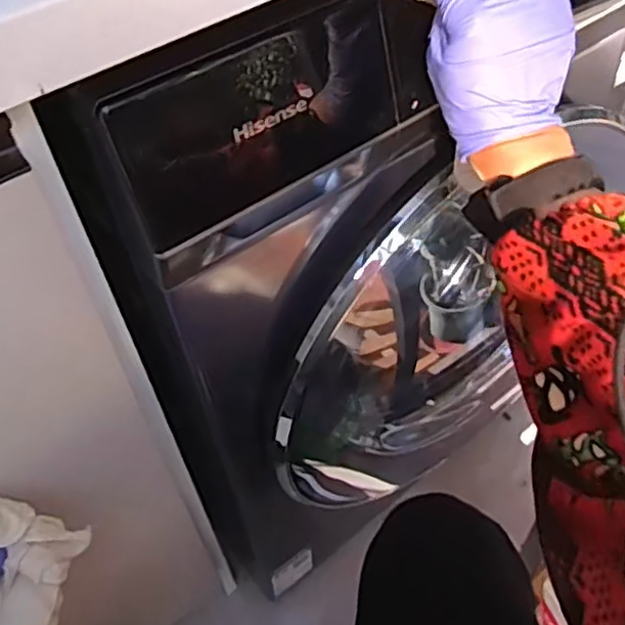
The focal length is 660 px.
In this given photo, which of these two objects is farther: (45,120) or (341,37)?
(341,37)

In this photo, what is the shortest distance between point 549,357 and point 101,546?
61.2 cm

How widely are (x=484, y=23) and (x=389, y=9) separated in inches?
2.98

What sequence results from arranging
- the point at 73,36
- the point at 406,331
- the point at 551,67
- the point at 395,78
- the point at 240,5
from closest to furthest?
1. the point at 73,36
2. the point at 240,5
3. the point at 551,67
4. the point at 395,78
5. the point at 406,331

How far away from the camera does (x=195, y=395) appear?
0.570 meters

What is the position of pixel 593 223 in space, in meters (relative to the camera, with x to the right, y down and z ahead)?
(0.149, -0.049, 0.348)

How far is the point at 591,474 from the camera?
13.89 inches

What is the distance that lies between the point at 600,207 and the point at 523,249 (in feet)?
0.154

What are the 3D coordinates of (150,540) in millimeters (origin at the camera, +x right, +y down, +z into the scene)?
(-204, 281, 873)

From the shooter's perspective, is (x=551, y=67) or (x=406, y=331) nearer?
(x=551, y=67)

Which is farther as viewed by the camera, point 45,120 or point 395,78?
point 395,78

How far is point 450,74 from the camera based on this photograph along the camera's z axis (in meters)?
0.393

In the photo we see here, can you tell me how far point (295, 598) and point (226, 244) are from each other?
75.4cm

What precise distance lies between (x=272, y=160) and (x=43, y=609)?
1.237 ft

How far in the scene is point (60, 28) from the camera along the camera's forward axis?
28.8 centimetres

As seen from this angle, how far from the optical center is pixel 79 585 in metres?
0.793

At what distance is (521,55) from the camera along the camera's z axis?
37.6 cm

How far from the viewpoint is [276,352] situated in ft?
1.835

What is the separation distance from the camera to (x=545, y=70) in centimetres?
38.9

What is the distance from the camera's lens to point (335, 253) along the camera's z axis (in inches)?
20.84

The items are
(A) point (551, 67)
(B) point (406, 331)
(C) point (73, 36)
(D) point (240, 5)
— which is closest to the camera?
(C) point (73, 36)

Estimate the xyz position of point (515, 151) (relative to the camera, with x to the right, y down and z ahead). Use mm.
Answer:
(124, -100, 397)

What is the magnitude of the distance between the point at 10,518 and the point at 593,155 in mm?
632
